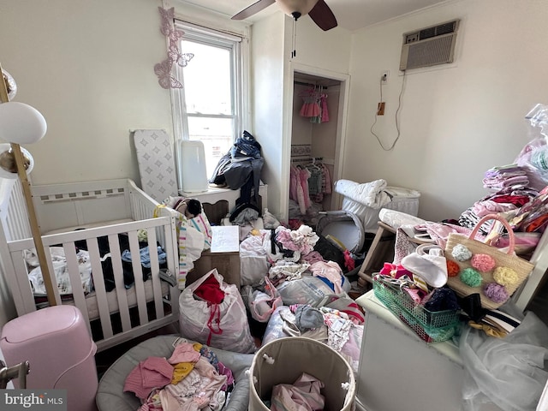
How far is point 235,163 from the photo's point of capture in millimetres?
2729

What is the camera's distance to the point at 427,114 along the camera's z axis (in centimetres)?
246

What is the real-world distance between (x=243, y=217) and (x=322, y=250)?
0.86 m

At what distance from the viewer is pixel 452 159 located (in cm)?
234

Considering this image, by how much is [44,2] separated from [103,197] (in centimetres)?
144

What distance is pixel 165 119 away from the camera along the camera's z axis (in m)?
2.51

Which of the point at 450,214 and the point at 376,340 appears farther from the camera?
the point at 450,214

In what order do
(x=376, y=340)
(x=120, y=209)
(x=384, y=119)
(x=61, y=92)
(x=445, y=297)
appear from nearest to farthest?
(x=445, y=297), (x=376, y=340), (x=61, y=92), (x=120, y=209), (x=384, y=119)

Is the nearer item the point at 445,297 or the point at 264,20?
the point at 445,297

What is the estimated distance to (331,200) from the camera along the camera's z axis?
353 centimetres

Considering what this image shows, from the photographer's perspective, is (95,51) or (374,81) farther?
(374,81)

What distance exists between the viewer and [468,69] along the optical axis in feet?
7.07

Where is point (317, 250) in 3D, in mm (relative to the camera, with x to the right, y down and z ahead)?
(396, 412, 2396)

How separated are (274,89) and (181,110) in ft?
3.13

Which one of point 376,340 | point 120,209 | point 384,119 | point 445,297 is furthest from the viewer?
point 384,119

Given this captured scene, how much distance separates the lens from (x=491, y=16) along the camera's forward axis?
2.00 metres

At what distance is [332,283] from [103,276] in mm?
1471

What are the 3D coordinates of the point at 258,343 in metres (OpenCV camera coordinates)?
(-0.10, 0.90, 1.70)

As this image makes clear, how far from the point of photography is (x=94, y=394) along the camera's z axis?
1.15 m

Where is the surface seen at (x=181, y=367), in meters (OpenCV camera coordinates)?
(-0.45, 0.79, 1.27)

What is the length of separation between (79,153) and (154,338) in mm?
1665

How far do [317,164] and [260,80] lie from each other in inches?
51.4

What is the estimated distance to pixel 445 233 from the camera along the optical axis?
4.70 feet
